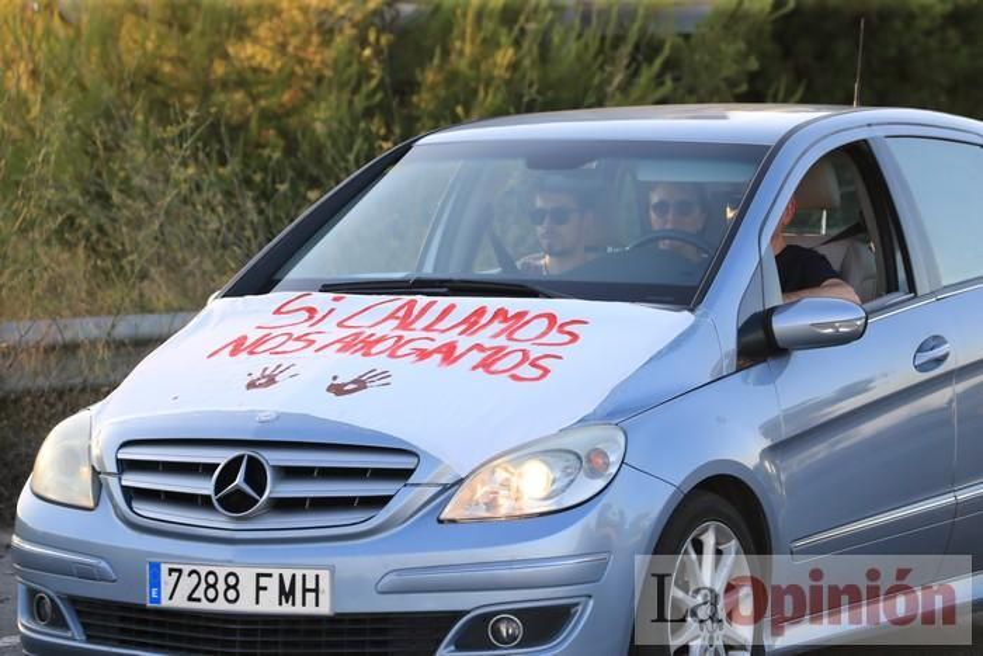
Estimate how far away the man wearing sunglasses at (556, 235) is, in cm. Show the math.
Endpoints: (557, 185), (557, 275)
Actual span ~ 25.8 cm
Span in pixels = 275 - 185 = 90 px
Focal length ~ 4090 px
Distance = focal length * actual span / span in pixels = 4090 * 25.8 / 90 = 1172.5 cm
